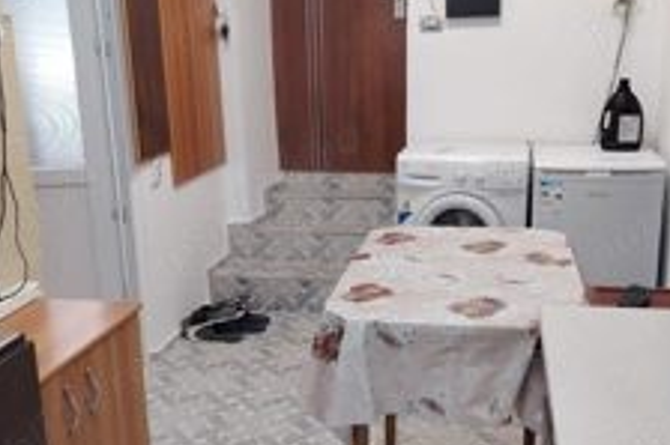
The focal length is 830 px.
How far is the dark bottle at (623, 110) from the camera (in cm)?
389.1
